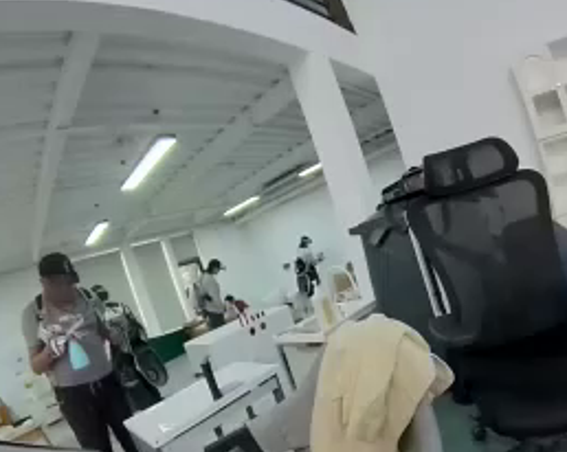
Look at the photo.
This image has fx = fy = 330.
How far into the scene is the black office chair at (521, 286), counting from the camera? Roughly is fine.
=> roughly 0.9 m
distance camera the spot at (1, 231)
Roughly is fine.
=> roughly 3.6 m
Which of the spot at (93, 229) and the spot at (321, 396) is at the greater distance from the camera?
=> the spot at (93, 229)
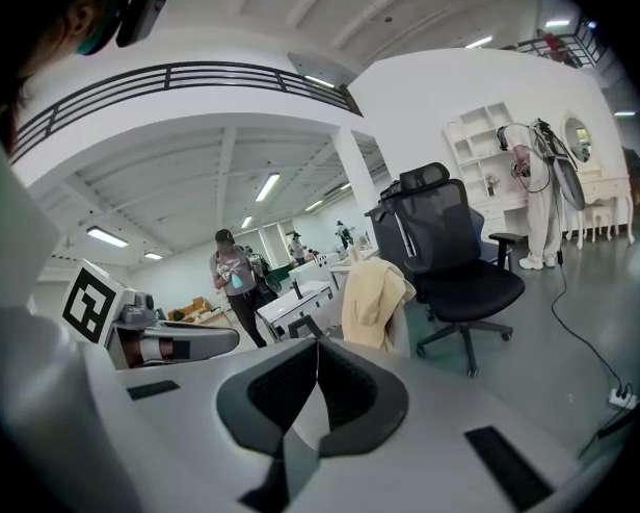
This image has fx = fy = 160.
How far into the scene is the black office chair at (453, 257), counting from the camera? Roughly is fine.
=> roughly 0.8 m
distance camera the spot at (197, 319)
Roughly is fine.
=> roughly 2.9 m
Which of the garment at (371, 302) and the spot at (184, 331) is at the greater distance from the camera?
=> the garment at (371, 302)
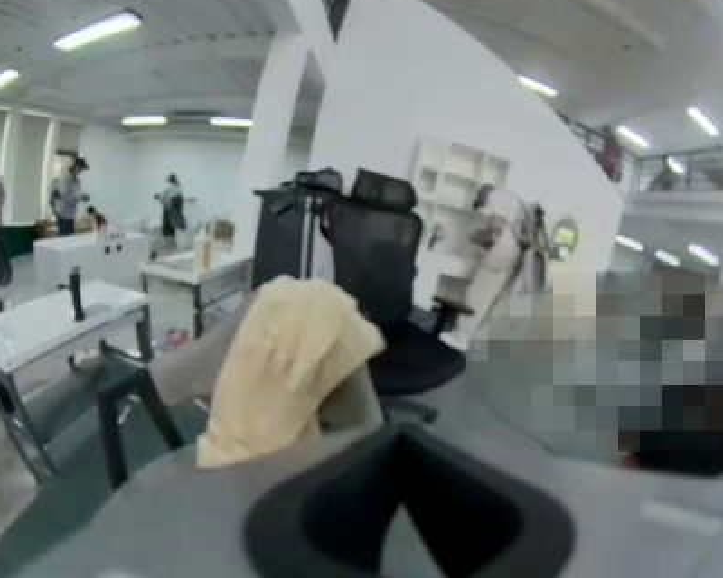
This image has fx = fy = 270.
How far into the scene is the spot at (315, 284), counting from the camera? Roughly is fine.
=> roughly 0.6 m
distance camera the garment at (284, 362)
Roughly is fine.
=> roughly 0.5 m
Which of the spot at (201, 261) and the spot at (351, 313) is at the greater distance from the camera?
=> the spot at (201, 261)
